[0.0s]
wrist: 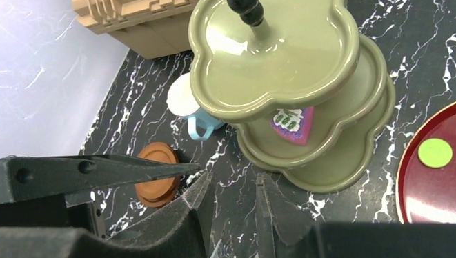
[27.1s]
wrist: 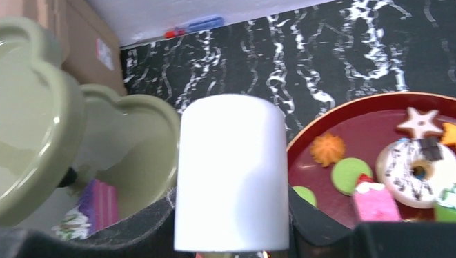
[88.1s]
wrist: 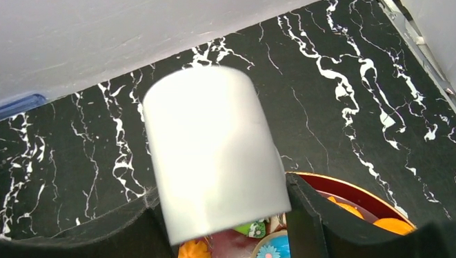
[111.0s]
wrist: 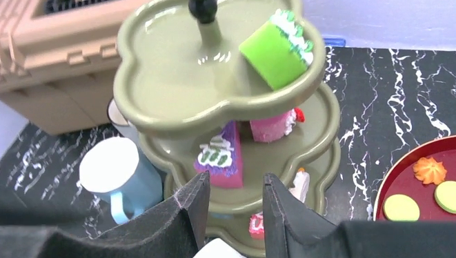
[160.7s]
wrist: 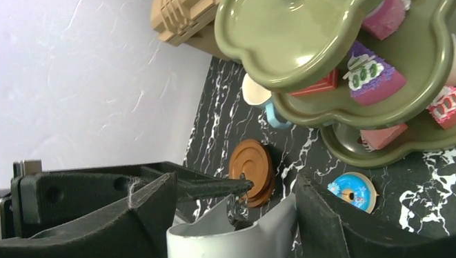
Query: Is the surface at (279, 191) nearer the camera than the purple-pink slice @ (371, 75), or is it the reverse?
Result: The purple-pink slice @ (371, 75)
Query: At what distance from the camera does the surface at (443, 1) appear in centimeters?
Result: ~27.4 centimeters
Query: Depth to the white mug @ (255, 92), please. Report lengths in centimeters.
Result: ~49.6 centimeters
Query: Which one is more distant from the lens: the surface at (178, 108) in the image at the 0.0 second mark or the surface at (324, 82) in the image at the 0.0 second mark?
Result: The surface at (178, 108) in the image at the 0.0 second mark
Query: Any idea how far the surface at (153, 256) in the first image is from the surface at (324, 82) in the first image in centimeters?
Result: ~25.1 centimeters
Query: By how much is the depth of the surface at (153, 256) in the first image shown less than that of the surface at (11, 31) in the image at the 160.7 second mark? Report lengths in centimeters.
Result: 56.6 centimeters
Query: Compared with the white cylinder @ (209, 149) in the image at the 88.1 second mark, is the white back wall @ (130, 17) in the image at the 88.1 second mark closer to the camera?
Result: No
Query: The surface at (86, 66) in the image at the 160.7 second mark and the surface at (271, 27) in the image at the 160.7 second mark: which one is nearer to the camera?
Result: The surface at (271, 27) in the image at the 160.7 second mark
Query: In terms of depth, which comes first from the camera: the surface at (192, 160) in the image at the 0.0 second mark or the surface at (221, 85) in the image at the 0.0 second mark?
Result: The surface at (221, 85) in the image at the 0.0 second mark
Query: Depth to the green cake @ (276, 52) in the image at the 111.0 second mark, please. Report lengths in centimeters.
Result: ~21.2 centimeters
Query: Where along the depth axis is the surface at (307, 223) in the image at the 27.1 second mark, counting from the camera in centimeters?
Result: ~8.0 centimeters
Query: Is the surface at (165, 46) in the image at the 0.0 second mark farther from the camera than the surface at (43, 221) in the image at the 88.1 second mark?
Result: Yes
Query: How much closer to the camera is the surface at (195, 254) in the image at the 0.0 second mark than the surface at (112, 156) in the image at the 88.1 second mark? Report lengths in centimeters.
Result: 28.4 centimeters
